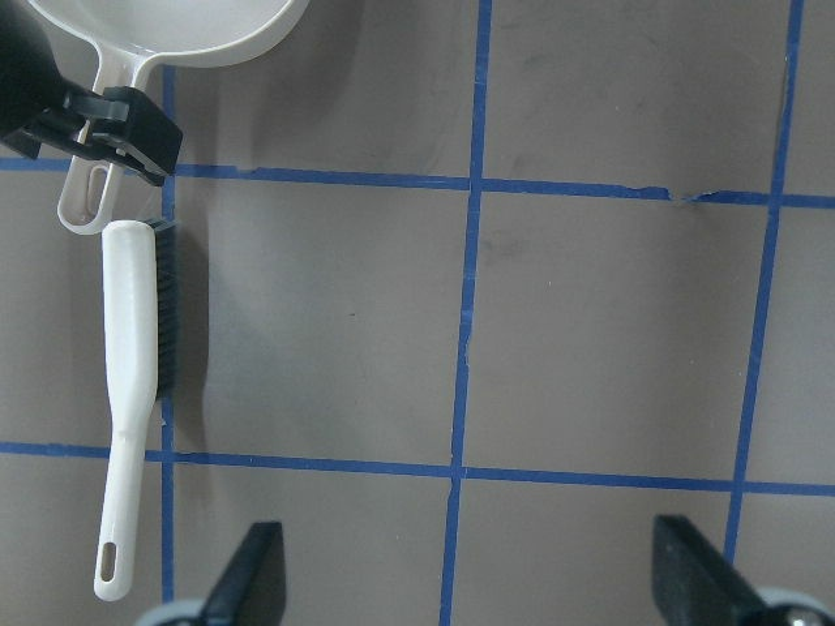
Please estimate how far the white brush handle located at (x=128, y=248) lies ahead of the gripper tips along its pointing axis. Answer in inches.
about 11.0 inches
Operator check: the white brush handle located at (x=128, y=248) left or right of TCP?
left
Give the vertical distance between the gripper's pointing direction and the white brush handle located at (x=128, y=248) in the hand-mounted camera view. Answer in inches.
up 3.1 inches
